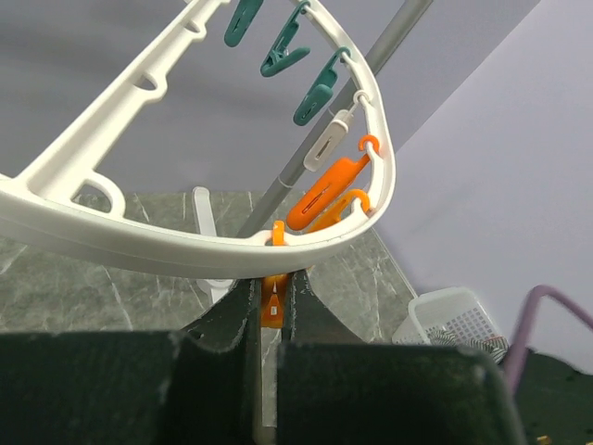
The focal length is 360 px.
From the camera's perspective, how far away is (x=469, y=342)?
2.604 feet

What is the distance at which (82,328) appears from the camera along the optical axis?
1.520 feet

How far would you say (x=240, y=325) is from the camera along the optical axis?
82mm

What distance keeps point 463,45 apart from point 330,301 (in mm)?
575

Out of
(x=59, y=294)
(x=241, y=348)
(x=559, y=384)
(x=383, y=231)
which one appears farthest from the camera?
(x=383, y=231)

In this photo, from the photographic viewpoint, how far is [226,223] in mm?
704

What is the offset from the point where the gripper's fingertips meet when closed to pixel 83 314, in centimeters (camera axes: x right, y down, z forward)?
(-27.3, 10.1, 32.5)

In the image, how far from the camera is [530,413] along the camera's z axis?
0.615 feet

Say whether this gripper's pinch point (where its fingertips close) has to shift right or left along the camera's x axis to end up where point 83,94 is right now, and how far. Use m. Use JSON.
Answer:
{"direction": "left", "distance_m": 0.264}

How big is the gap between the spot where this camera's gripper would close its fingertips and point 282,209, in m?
0.668

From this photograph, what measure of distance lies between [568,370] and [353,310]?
54.9 centimetres

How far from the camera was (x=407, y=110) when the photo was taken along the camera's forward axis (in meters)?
0.819

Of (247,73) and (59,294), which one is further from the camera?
(247,73)

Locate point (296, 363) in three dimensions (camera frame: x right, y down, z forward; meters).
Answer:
(0.000, 0.012, 0.032)

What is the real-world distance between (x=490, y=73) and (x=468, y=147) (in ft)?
0.527

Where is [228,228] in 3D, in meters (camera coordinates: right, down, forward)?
(-0.129, 0.007, 0.699)

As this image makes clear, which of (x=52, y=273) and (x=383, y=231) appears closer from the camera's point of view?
(x=52, y=273)

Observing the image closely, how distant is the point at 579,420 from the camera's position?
18.5cm

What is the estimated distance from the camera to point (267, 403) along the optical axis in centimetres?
5.7

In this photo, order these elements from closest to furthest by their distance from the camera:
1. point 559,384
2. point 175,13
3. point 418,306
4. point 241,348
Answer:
1. point 241,348
2. point 559,384
3. point 175,13
4. point 418,306

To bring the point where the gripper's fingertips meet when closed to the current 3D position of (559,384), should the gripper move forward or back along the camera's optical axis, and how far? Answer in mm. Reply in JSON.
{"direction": "forward", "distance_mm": 47}

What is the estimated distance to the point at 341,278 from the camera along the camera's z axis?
30.72 inches

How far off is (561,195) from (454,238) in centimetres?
23.2

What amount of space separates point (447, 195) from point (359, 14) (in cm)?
48.5

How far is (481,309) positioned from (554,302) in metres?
0.139

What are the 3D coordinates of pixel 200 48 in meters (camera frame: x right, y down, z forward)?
(-0.125, -0.233, 0.476)

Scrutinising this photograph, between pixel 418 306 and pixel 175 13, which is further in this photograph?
pixel 418 306
